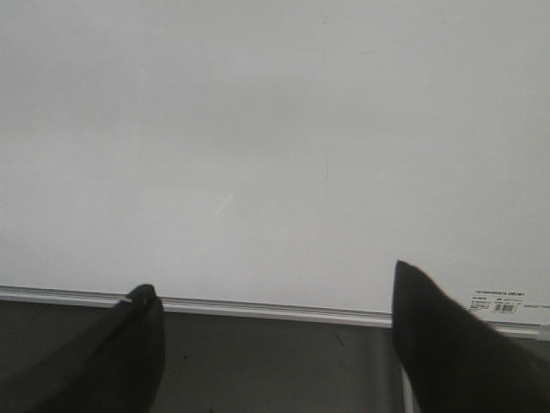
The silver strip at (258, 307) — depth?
42.1 cm
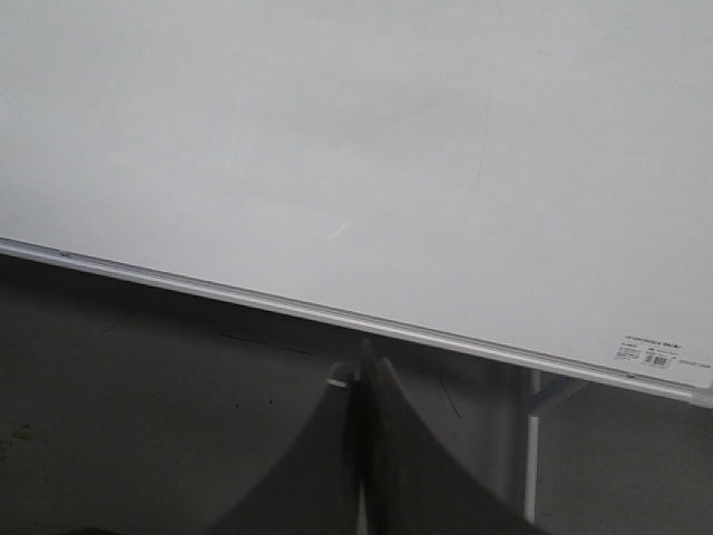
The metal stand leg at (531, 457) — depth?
98.8 cm
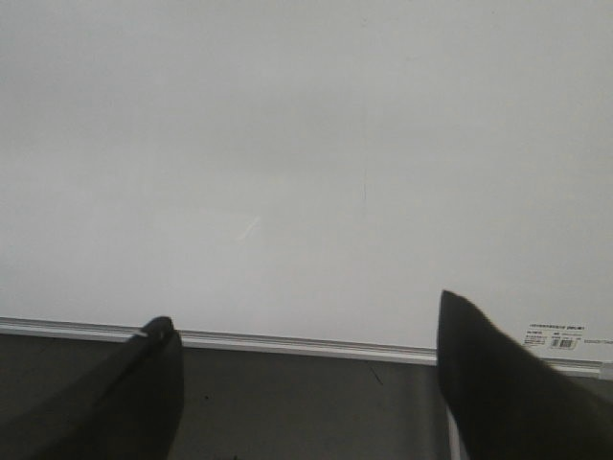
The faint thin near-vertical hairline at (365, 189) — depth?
34.5 cm
